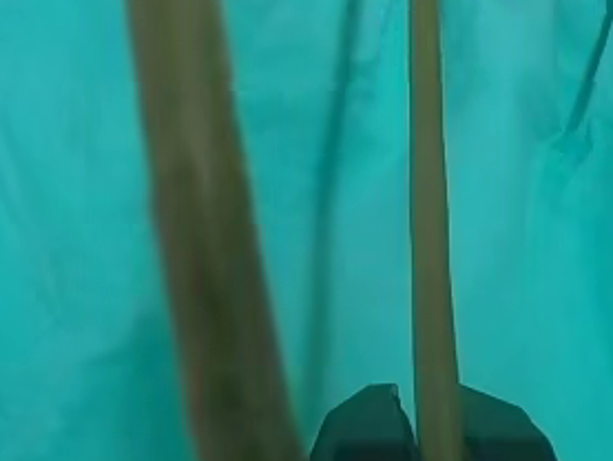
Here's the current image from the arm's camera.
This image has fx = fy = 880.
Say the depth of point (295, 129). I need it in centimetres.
It's 21.4 centimetres away.

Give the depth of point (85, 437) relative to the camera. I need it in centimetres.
I'd estimate 17.8 centimetres.

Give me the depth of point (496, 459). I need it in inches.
Roughly 2.8 inches.

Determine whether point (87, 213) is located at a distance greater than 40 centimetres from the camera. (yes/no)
No.

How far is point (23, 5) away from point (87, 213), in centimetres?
That's roughly 6.6 centimetres.

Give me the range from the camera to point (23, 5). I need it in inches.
I'd say 9.4 inches.

